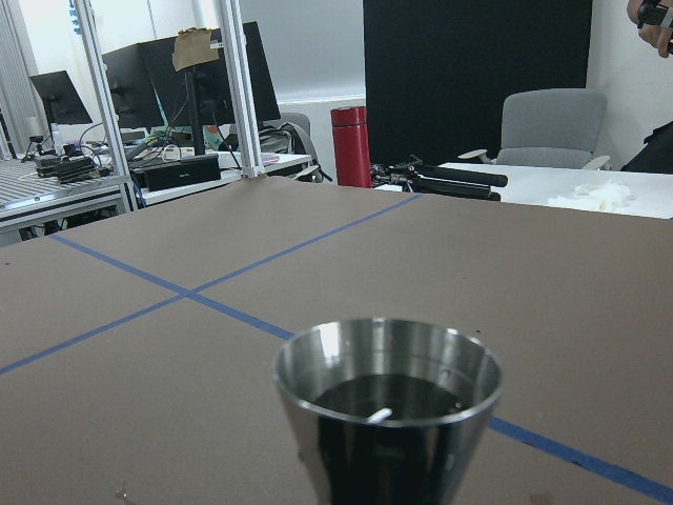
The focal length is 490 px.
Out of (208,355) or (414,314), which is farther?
(414,314)

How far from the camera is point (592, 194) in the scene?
0.95 meters

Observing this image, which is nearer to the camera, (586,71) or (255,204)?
(255,204)

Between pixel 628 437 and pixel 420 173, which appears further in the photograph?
pixel 420 173

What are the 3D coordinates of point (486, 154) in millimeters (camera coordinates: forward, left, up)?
(2474, -755, 511)

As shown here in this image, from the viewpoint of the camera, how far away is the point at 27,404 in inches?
12.61

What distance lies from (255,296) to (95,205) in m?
1.09

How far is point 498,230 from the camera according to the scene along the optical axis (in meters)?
0.55

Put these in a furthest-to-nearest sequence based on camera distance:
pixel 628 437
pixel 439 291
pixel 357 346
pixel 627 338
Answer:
pixel 439 291
pixel 627 338
pixel 628 437
pixel 357 346

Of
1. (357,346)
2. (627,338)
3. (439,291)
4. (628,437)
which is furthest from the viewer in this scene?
(439,291)

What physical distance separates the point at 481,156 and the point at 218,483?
2.22 metres

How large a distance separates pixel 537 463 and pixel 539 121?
2159 millimetres

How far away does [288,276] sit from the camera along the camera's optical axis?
1.583 feet

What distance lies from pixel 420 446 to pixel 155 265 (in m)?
0.46

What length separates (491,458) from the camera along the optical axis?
238mm

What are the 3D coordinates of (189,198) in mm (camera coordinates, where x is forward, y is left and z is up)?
(871, 262, 101)

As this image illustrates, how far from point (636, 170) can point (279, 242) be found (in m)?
1.07

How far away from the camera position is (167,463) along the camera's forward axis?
25.7cm

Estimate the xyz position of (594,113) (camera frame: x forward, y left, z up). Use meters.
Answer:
(1.972, -1.041, 0.575)

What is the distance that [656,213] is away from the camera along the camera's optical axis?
2.836 feet

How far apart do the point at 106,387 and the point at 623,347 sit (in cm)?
34.1

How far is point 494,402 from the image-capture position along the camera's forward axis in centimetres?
17.9

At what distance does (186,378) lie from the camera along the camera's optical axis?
33.0 centimetres
